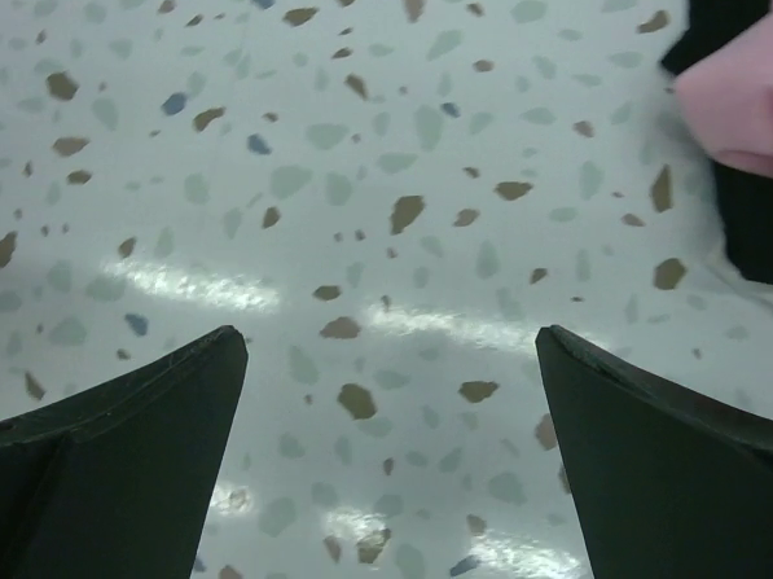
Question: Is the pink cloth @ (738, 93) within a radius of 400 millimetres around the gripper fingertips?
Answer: yes

